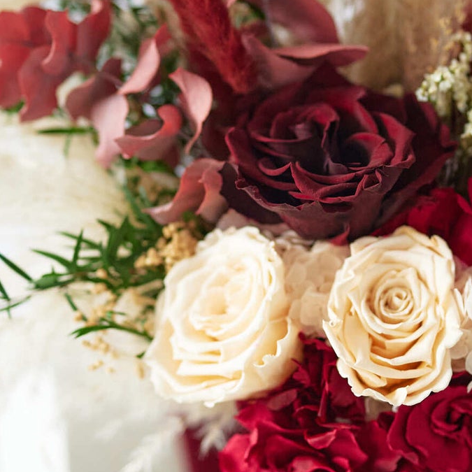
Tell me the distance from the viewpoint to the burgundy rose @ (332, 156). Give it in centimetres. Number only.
34.2
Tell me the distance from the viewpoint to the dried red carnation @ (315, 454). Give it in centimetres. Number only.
34.3
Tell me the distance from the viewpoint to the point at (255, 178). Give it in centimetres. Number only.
34.0
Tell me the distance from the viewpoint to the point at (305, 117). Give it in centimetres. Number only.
34.5
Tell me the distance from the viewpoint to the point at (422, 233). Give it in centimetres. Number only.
34.0
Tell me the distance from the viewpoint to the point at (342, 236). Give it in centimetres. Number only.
34.6
